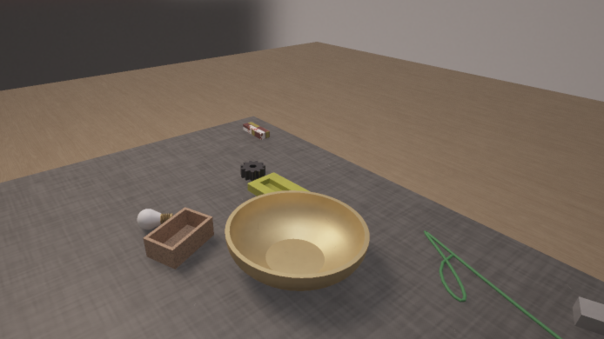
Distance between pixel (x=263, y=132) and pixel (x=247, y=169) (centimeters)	15.4
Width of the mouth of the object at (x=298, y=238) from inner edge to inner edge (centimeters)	14.5
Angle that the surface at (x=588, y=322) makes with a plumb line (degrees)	1
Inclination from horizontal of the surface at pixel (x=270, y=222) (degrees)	35
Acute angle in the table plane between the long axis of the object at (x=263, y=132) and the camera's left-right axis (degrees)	49
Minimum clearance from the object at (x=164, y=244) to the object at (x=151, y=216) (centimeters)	0.8
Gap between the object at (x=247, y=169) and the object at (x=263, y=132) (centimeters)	11.9
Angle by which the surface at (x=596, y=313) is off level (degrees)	0
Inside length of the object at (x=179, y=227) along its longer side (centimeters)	6.4
